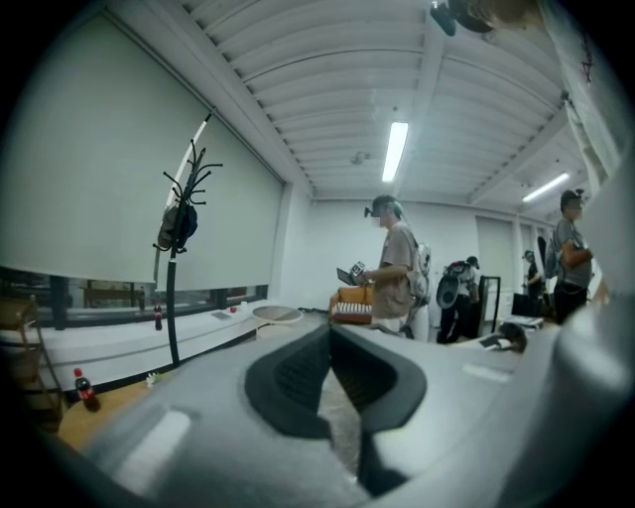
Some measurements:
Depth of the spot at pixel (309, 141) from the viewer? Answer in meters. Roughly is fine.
2.0 m
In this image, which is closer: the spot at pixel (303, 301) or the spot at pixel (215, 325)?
The spot at pixel (215, 325)
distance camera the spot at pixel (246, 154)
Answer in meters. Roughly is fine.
1.7 m
